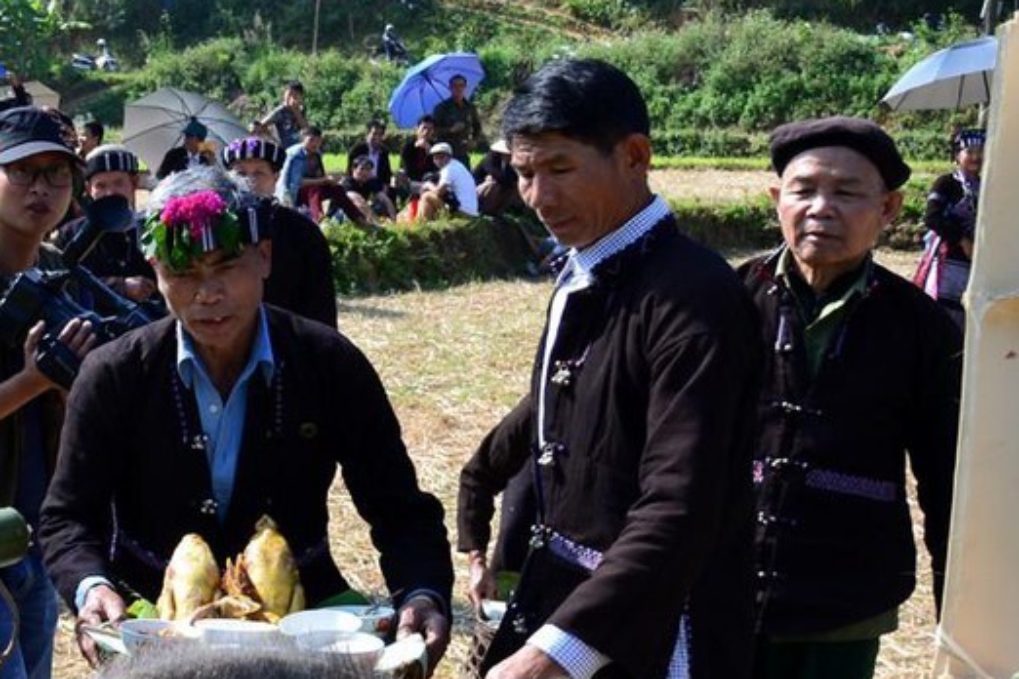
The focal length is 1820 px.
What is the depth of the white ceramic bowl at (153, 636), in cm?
306.1
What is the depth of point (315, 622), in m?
3.205
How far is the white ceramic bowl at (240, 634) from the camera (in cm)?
298.6
